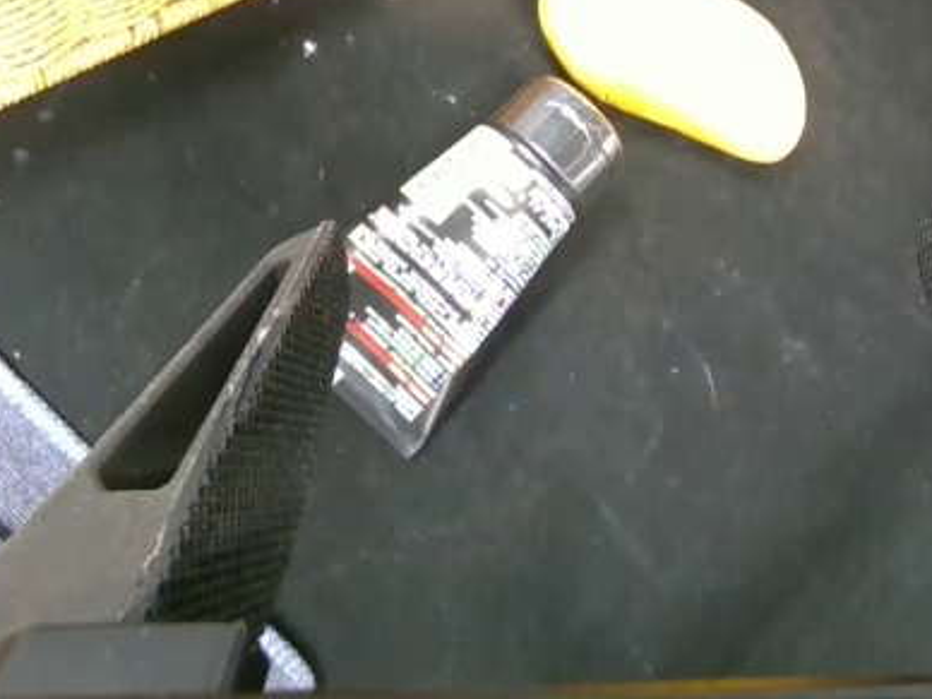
1. For my lab report, what is the width of the tube?
about 5.4 centimetres
2. Actual length of the tube, please.
about 13.0 centimetres
3. please estimate depth for the tube
about 25.9 centimetres
